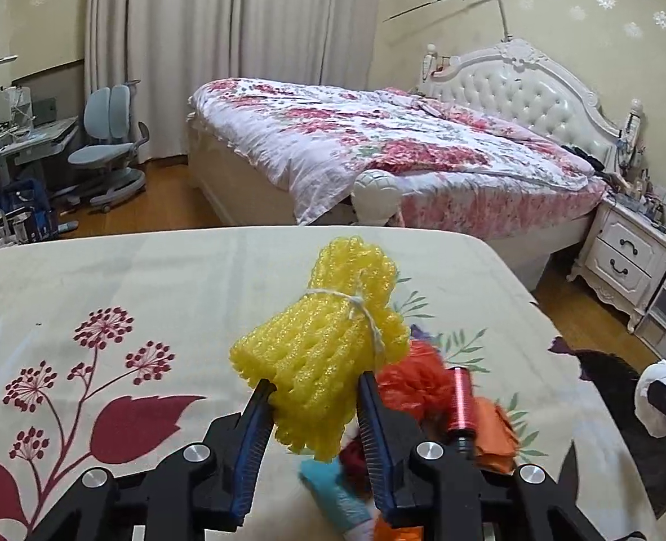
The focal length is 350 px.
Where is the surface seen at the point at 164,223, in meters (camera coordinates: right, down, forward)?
(-0.926, -0.278, 1.746)

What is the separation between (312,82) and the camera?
2.809 meters

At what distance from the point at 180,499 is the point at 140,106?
288.5 cm

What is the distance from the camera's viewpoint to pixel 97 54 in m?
1.723

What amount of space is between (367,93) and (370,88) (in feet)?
3.142

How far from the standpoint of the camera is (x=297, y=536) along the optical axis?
142 millimetres

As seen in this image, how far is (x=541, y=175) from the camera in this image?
109.3 centimetres

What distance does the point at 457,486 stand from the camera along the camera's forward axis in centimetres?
6.1

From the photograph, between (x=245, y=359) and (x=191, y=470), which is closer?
(x=191, y=470)

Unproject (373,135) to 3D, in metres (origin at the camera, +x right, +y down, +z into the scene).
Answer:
(0.110, -0.362, 0.874)

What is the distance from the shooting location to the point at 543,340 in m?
0.302

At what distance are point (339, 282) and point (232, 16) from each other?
2972 mm

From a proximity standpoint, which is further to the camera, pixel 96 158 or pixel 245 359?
pixel 96 158

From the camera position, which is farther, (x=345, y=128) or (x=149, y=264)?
(x=345, y=128)

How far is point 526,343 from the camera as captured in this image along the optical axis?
295mm

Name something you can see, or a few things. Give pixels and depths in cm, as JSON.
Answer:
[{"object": "cream floral tablecloth", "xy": [97, 318], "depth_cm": 25.8}, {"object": "teal tube", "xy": [345, 509], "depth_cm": 15.1}]

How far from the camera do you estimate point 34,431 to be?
0.154 metres

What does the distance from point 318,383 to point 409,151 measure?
76.1cm
